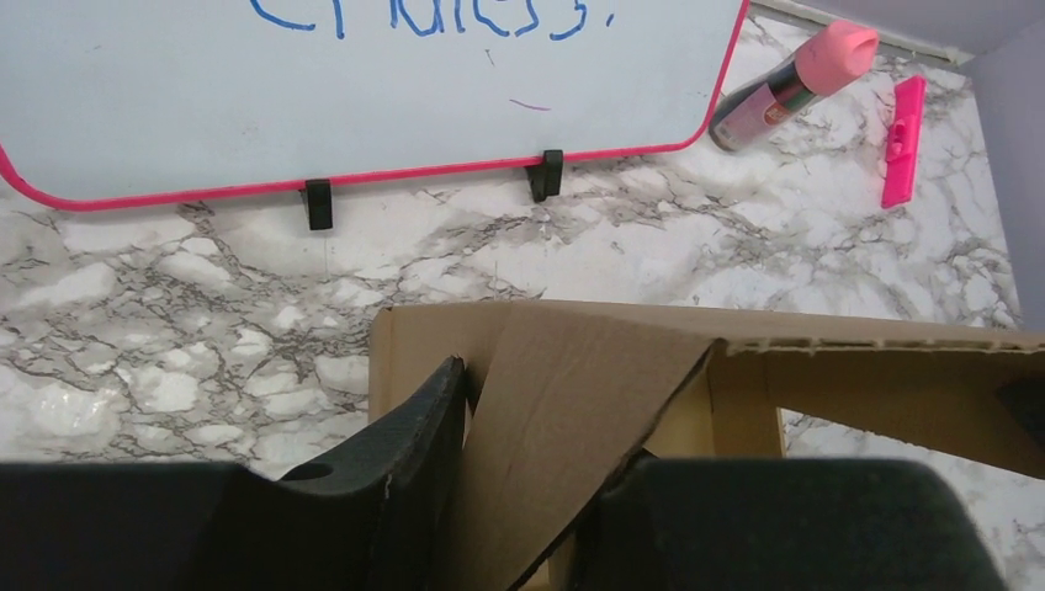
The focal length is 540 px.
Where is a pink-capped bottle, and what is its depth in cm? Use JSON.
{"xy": [832, 58], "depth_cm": 35.5}
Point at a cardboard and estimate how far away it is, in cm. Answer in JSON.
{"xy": [604, 376], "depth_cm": 8.1}
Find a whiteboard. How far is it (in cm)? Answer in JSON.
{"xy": [179, 99], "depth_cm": 25.1}
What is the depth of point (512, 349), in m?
0.113
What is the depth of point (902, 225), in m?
0.543
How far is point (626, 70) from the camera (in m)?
0.346
